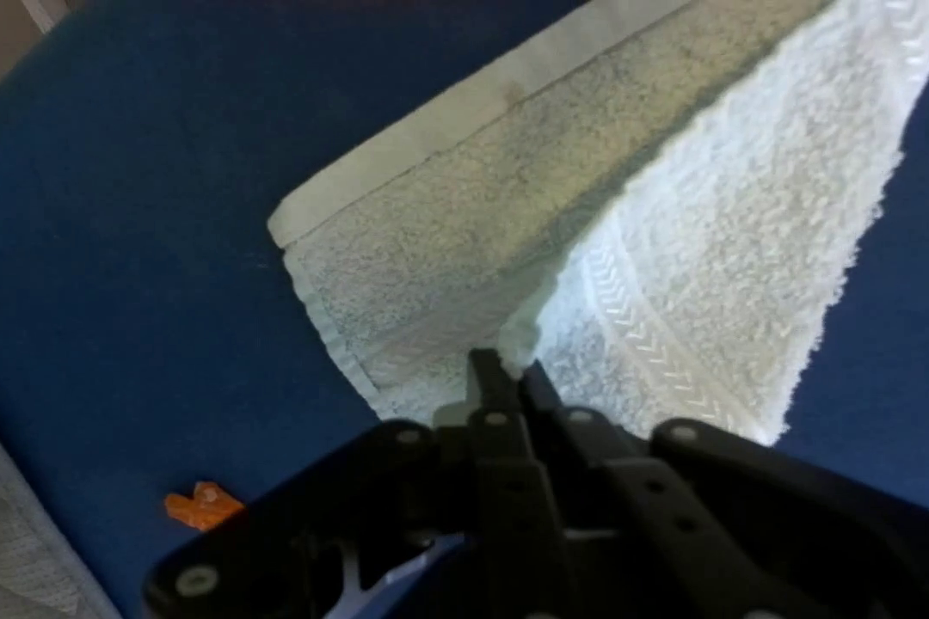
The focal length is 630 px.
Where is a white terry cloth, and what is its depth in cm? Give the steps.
Pixel: (646, 213)
Endpoints: (271, 221), (870, 221)
Size in the image = 870 - 271 = 599 px
True size ≈ 18.8 cm
Distance from the camera = focal length × true size / size in the image = 630 × 18.8 / 599 = 19.8 cm
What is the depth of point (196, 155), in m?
0.22
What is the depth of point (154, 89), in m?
0.21
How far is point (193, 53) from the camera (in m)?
0.21
